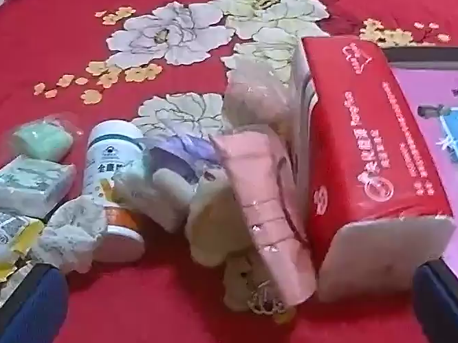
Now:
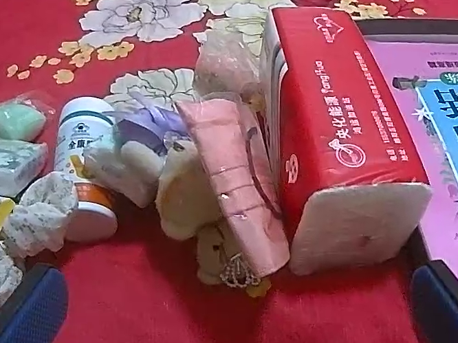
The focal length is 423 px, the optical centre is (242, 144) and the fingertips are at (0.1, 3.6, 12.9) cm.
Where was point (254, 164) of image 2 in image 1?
[285, 196]
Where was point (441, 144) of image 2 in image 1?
out of view
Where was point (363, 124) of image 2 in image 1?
[391, 158]
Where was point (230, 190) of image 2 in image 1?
[262, 223]
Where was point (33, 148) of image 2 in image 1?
[61, 170]
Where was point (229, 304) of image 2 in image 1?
[253, 330]
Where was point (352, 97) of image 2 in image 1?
[380, 130]
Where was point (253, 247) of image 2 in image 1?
[282, 278]
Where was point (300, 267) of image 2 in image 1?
[326, 295]
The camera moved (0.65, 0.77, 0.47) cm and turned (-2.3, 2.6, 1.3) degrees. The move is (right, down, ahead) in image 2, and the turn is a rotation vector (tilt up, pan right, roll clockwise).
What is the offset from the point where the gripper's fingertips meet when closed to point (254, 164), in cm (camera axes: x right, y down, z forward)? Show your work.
Match in image 1: (285, 196)
Lens distortion: small
Corrected for the turn = (285, 196) rotated by (2.3, -2.6, -1.3) degrees = (267, 178)
Disparity in y = 178 - 164 = 14 px
Pixels from centre = 178 - 144 = 34 px
Depth = (focal length * move down - pixels from centre * move ahead) / disparity = (423 * 0.77 - 34 * 0.47) / 14 = (325.71 - 15.98) / 14 = 309.73 / 14 = 22.1 cm
Right of the camera = (x - centre x) * depth / focal length = (254 - 242) * 22.1 / 423 = 0.6 cm
Down from the camera = (y - centre y) * depth / focal length = (164 - 144) * 22.1 / 423 = 1.0 cm
From the fingertips = (right, down, depth) - fingertips = (0.6, 1.0, 22.1) - (0.1, 3.6, 12.9) = (0.5, -2.6, 9.2) cm
Between the fingers? no
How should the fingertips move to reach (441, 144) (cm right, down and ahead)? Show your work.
Match in image 1: out of view, so can't triangulate
Depth by eye ~ 32.3 cm
Right of the camera ~ 16.5 cm
Down from the camera ~ 0.0 cm
From the fingertips = (right, down, depth) - fingertips = (16.5, 0.0, 32.3) - (0.1, 3.6, 12.9) = (16.4, -3.6, 19.4) cm
Between the fingers? no
